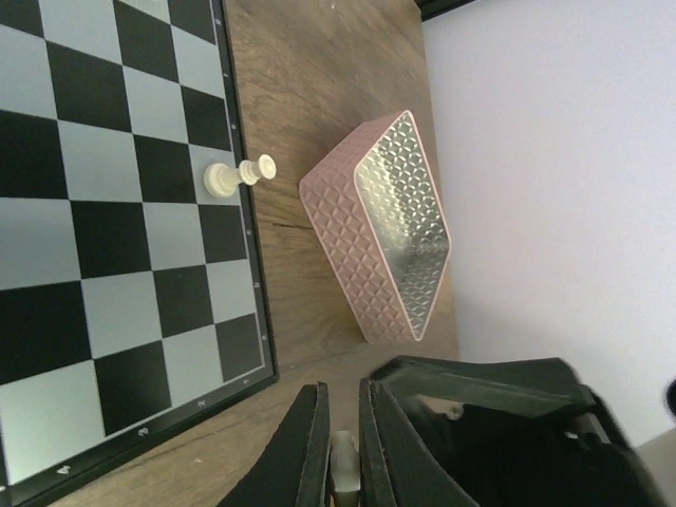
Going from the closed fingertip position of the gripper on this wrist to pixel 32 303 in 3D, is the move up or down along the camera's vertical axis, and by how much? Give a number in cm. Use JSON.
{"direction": "up", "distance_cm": 1.8}

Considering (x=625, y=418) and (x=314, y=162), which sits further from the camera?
(x=625, y=418)

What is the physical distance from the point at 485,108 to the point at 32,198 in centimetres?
68.1

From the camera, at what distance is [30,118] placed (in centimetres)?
15.2

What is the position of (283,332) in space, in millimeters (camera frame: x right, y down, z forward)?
(-41, 52, 289)

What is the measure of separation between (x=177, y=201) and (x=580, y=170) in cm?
61.1

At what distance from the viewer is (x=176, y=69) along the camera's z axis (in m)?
0.215

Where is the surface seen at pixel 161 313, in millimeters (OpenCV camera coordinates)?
(-83, 26, 190)

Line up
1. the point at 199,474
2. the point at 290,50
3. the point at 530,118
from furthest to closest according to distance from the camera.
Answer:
the point at 530,118, the point at 290,50, the point at 199,474

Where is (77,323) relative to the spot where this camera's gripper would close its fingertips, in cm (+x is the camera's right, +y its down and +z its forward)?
(-10.3, -0.9, 6.3)

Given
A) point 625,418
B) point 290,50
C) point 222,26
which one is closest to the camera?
point 222,26

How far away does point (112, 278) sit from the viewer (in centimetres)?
17.2

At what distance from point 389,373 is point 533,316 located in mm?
597

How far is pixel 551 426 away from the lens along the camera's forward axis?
0.149 meters

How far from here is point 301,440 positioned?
0.219ft

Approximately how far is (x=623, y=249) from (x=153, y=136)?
63.2cm

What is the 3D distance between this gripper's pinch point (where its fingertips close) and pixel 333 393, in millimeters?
249

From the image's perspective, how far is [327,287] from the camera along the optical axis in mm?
345

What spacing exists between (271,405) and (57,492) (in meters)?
0.136

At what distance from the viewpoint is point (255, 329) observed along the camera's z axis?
24.2cm

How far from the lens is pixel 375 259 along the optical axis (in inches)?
12.99

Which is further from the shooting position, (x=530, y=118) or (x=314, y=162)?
(x=530, y=118)

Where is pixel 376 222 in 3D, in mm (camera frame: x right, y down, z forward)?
(36, -37, 441)

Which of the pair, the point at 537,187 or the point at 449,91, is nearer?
the point at 537,187

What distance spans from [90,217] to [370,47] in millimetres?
417

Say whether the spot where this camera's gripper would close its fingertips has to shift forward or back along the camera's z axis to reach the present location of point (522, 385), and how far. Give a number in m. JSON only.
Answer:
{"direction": "forward", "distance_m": 0.038}

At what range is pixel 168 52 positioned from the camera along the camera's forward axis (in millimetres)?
211
